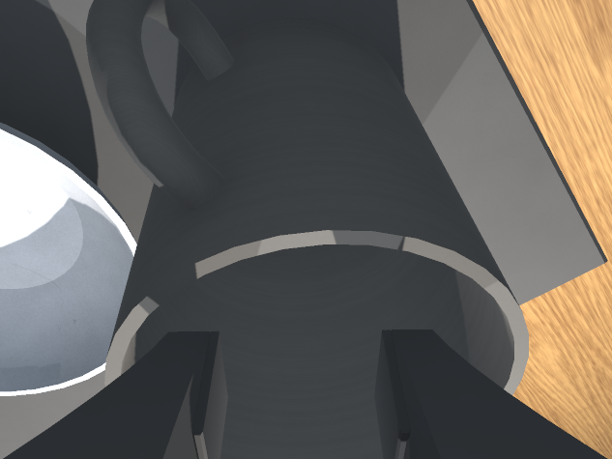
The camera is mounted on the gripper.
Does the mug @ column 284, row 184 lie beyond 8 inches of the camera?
no
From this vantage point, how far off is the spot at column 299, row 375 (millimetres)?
Maybe 165 millimetres.
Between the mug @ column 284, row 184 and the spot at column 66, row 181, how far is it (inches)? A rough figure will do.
5 inches or so.
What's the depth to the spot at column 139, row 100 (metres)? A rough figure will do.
Around 0.09 metres.
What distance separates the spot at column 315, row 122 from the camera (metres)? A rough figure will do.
Roughly 0.11 metres.
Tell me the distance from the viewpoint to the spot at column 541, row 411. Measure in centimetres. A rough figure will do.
Approximately 208 centimetres.
